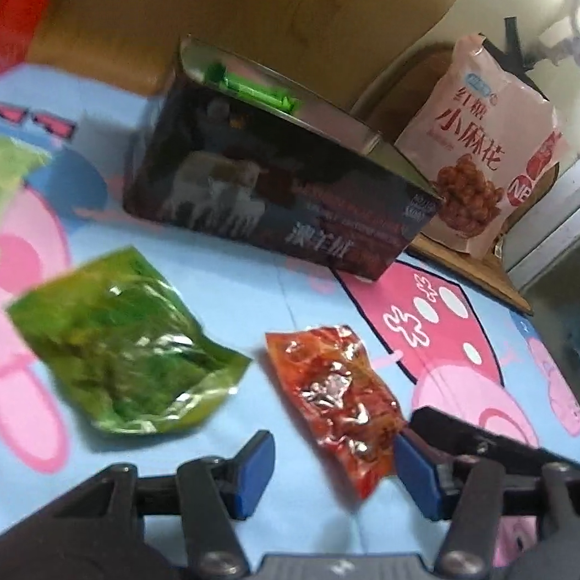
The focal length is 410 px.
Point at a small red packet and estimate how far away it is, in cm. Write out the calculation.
Location: (324, 370)
Endpoints: (301, 331), (388, 474)
Size in pixels = √((388 - 301)² + (474 - 331)²) = 167 px
Physical size ≈ 8.2 cm
Depth = focal length · physical size / size in pixels = 410 · 8.2 / 167 = 20.1 cm
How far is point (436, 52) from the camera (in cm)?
38.3
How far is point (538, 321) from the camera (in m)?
0.703
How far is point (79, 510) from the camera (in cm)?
6.9
